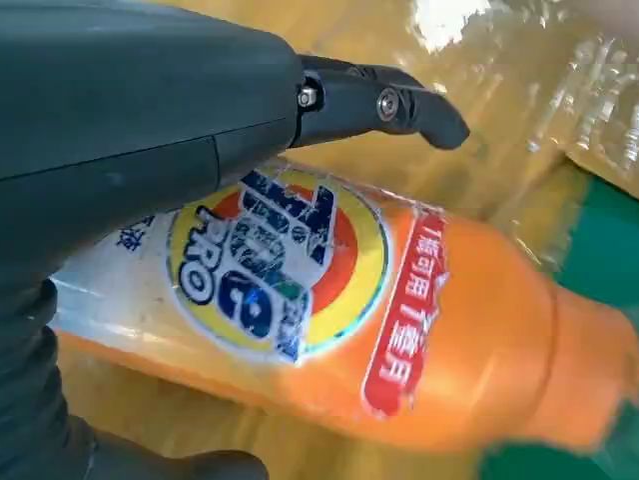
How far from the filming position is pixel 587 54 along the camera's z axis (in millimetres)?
277

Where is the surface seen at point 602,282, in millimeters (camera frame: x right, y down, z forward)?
(139, 21, 199)

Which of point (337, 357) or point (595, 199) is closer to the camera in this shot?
point (337, 357)

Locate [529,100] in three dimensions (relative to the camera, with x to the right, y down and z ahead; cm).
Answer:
(12.8, -8.5, 25.2)

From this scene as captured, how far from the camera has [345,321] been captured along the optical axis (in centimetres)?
10.9

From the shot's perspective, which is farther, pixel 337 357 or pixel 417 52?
pixel 417 52

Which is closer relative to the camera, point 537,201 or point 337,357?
point 337,357

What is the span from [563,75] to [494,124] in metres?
0.073

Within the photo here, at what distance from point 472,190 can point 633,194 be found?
3.59 inches

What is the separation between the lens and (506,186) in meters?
0.220

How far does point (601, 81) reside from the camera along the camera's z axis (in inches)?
10.32

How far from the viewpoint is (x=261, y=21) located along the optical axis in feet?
0.926

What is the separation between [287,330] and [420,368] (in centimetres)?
3.5

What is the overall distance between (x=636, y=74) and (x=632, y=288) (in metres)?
0.161

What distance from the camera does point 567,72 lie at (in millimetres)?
267

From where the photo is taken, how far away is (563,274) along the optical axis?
201 millimetres

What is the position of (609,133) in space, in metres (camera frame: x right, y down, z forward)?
(0.171, -0.063, 0.240)

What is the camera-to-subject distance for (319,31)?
11.10 inches

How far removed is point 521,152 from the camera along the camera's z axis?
23.1cm

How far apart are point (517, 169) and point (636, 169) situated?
72 mm

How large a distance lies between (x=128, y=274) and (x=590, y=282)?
20.1 cm
